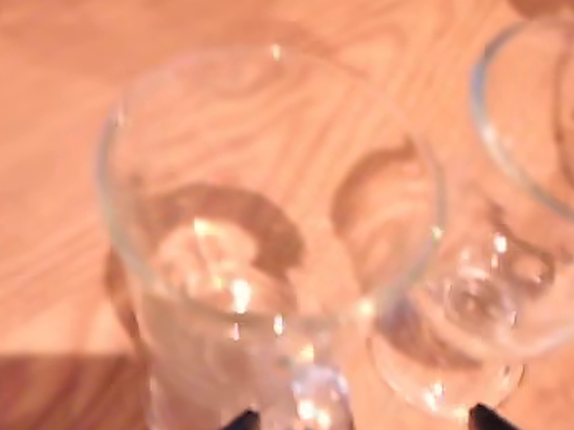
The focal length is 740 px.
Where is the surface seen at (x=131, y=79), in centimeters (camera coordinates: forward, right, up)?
(29.9, -5.9, 5.2)

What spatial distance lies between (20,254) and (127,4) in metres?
0.125

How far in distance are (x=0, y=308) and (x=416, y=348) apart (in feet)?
0.435

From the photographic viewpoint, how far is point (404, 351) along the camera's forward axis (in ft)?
0.801

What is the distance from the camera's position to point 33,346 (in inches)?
9.12

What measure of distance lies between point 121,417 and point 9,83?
13.9cm

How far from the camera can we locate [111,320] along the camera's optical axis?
23.9cm

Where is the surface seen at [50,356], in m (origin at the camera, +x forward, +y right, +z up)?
(0.230, -0.071, -0.043)

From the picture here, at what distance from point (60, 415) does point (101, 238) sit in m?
0.063

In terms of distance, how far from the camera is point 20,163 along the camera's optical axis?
270 millimetres

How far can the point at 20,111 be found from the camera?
283mm

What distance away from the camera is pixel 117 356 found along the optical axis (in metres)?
0.233

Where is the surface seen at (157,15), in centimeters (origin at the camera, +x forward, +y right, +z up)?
(32.1, -5.3, 8.2)

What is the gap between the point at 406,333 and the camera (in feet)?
0.813

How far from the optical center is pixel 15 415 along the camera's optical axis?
21.9cm

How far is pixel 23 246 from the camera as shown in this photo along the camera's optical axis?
25.1 centimetres
